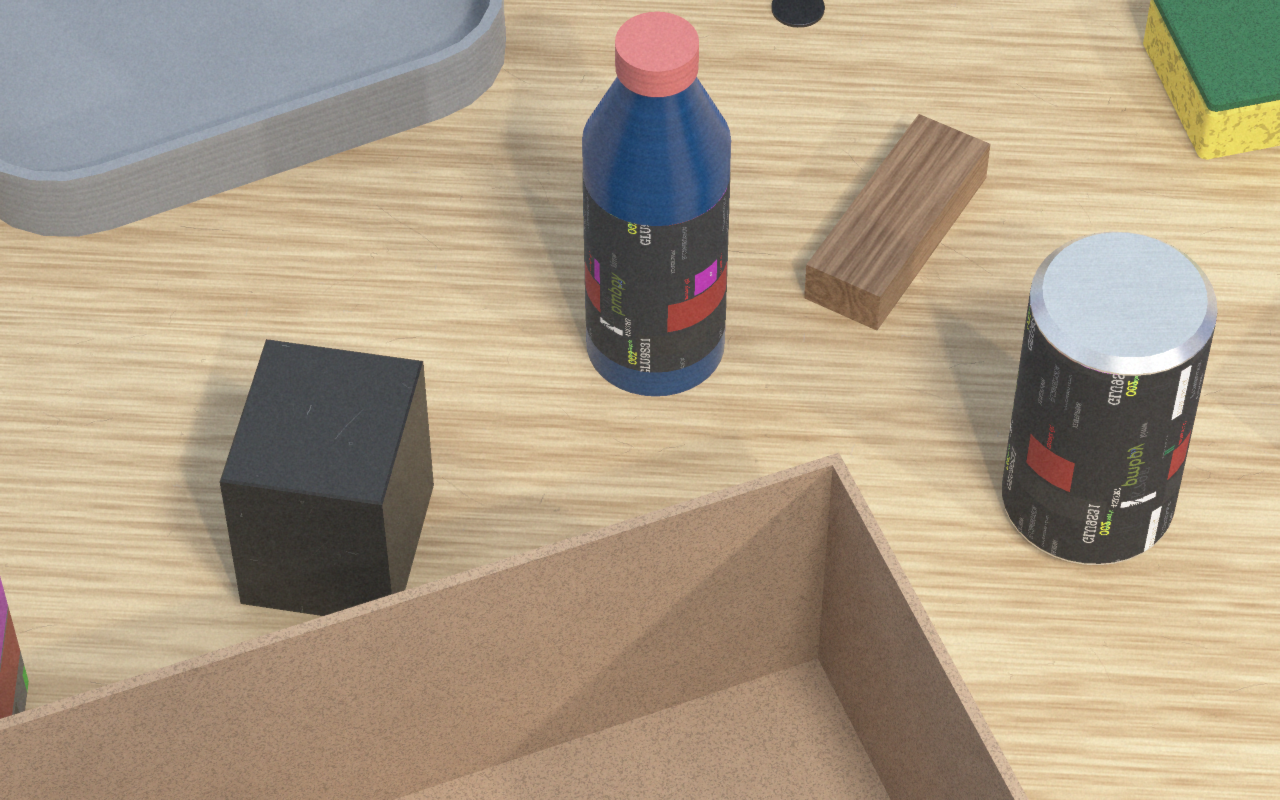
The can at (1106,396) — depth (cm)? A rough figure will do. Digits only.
112

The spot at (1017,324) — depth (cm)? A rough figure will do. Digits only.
128

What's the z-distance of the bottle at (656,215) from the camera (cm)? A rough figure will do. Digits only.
117

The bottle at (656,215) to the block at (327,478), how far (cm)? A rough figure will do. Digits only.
16

